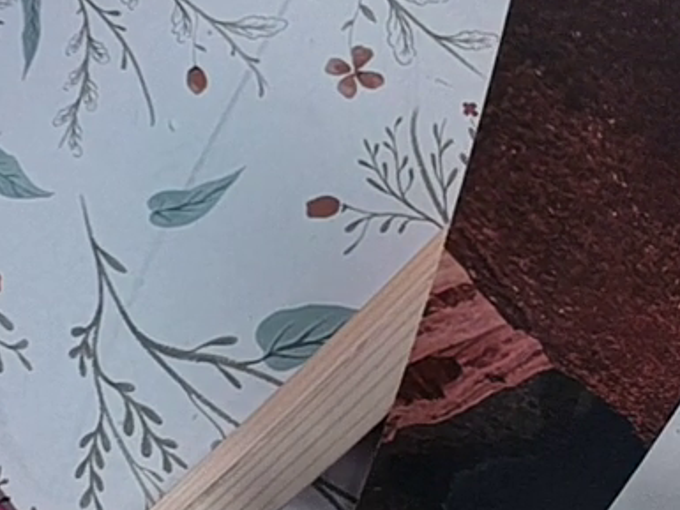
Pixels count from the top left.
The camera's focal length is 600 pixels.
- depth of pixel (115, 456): 0.144 metres.
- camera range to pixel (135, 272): 0.149 metres.
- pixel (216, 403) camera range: 0.143 metres.
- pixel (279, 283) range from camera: 0.144 metres.
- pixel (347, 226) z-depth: 0.144 metres.
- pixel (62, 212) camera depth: 0.153 metres.
